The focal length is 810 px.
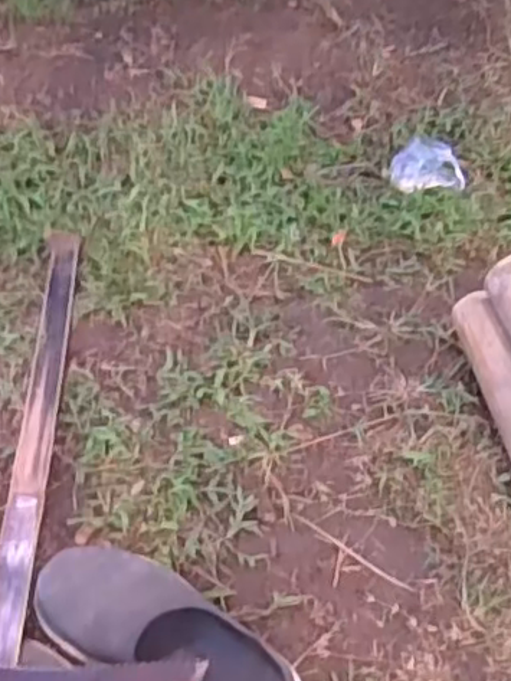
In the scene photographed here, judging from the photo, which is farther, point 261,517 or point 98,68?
point 98,68

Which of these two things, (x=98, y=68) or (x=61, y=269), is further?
(x=98, y=68)

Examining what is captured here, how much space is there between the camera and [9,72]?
5.178ft

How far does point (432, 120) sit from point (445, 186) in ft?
0.655

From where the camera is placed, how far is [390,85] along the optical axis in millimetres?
1534

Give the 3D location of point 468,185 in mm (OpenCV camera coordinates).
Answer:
(347, -252, 1313)

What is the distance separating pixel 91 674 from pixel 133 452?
1.110 feet

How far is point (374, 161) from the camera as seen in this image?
1410 millimetres

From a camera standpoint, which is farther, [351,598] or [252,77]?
[252,77]

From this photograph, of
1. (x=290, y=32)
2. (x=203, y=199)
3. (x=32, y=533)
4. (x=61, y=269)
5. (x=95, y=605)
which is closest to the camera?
(x=95, y=605)

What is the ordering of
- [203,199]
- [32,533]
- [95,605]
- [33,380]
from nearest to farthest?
[95,605]
[32,533]
[33,380]
[203,199]

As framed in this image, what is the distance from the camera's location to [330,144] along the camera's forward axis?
4.730 feet

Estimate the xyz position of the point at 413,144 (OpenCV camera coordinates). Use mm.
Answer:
(267, -327, 1368)

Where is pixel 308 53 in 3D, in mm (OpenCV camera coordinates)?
(104, -543, 1582)

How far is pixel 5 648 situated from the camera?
72.1 cm

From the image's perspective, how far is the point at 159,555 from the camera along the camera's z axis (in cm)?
82.8

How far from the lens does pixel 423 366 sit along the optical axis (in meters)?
0.995

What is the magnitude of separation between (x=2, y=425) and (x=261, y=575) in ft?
1.226

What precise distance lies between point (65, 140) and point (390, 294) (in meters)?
0.650

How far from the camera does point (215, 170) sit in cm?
139.6

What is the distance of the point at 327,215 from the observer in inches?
50.47

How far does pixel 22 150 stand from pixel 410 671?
3.454 feet

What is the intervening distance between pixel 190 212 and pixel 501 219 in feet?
1.575
